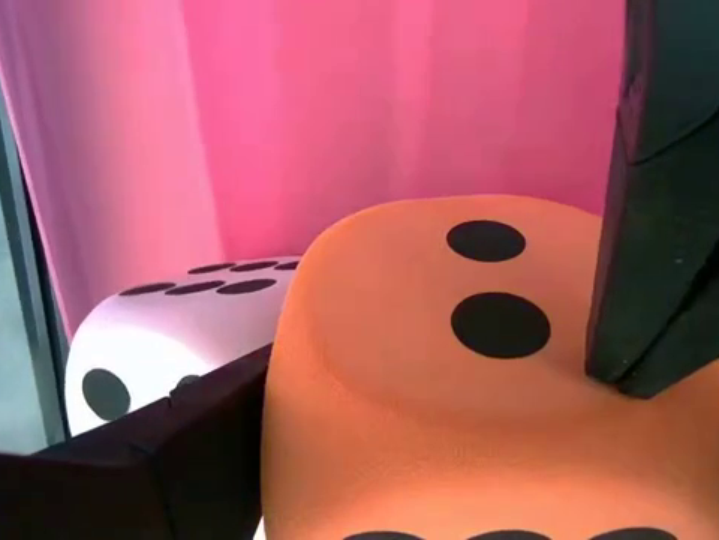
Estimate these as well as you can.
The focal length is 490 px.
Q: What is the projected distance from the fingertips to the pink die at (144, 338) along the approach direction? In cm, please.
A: approximately 1.7 centimetres
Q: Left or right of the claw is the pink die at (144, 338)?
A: left
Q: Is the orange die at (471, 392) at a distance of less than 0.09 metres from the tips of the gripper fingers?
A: yep
